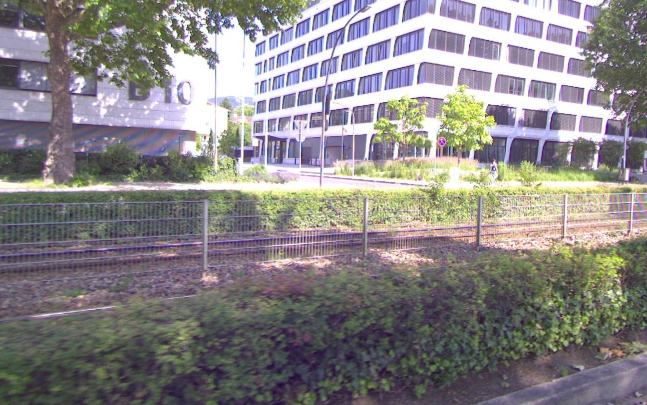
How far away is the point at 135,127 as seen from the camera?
31.2m

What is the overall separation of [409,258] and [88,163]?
20170 mm

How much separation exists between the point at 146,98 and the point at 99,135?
3.57 meters

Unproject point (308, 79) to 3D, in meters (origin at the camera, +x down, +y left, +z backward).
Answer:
(-17.72, 2.17, -73.04)

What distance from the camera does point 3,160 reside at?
2162 centimetres

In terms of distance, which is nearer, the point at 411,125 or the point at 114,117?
the point at 114,117

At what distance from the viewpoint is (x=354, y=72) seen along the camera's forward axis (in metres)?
62.2

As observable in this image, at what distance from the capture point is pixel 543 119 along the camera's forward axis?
202 ft

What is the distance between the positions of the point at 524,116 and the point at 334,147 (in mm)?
26133

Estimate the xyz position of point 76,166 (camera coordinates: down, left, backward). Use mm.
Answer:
(-1594, 11299, -22508)

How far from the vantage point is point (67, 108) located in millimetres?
18782

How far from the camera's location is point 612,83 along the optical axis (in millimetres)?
43928

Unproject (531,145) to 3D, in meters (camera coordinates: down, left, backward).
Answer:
(-6.79, -25.78, -60.78)

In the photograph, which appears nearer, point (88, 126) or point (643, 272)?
point (643, 272)

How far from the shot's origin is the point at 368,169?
137 ft

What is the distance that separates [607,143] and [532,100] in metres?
14.0

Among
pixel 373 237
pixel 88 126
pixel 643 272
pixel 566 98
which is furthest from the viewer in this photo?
pixel 566 98

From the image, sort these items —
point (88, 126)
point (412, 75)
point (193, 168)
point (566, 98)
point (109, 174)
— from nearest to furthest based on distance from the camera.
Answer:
point (109, 174), point (193, 168), point (88, 126), point (412, 75), point (566, 98)

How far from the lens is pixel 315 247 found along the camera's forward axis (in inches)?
310

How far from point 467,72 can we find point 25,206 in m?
52.9

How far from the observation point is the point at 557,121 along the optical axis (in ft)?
207

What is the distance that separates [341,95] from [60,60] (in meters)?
49.2
